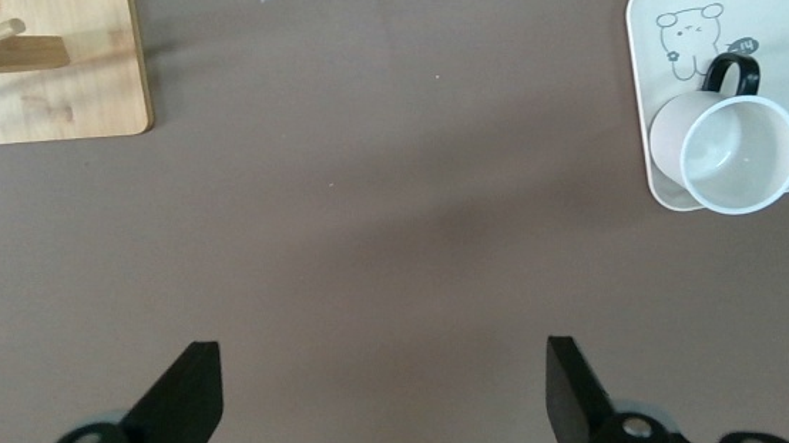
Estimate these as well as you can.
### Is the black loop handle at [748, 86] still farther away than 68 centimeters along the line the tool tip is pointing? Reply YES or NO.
NO.

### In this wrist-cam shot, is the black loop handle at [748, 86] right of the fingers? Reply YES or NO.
YES.

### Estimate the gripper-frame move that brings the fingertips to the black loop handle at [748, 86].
26.6 centimeters to the right / 8.3 centimeters up / 27.4 centimeters forward.

